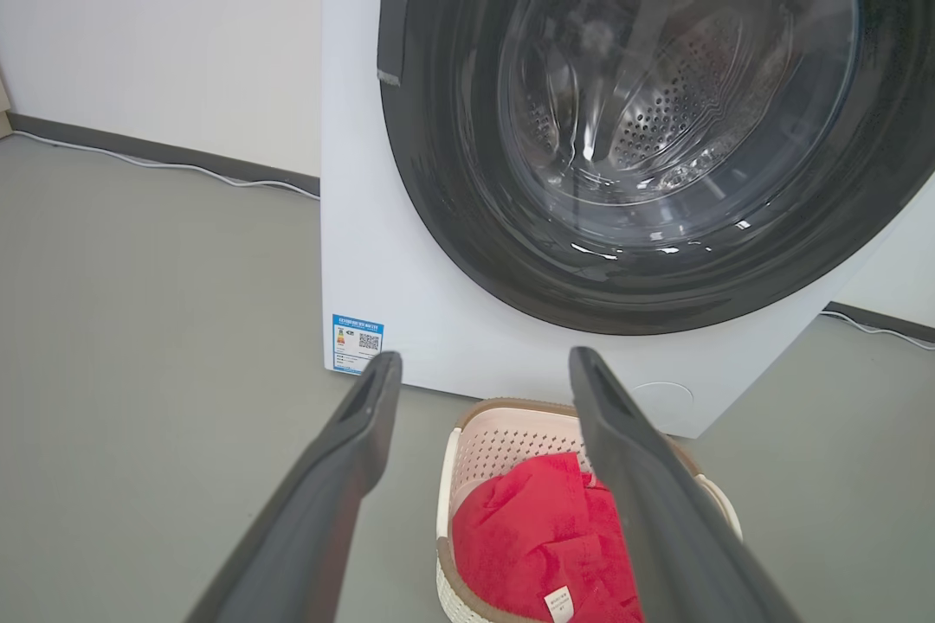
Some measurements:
check: width of the small white care label at (356, 336) < 3 centimeters? (Y/N) Answer: N
